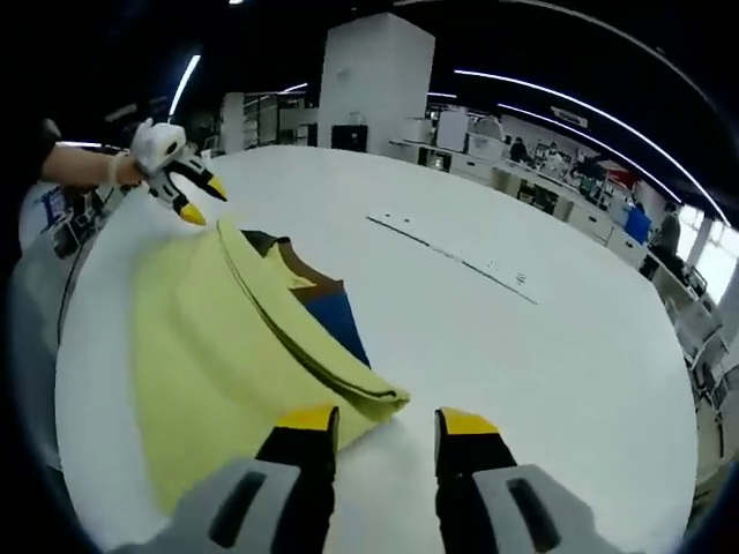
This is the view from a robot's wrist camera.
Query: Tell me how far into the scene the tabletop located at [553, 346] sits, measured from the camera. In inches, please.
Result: 8.1 inches.
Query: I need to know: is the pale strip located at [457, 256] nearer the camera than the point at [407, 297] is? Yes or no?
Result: No.
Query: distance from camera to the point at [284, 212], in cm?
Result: 37.8 centimetres.
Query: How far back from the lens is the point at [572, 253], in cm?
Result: 43.0 centimetres.
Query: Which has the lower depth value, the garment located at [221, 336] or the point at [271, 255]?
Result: The garment located at [221, 336].
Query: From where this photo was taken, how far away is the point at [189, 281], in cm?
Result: 21.7 centimetres.
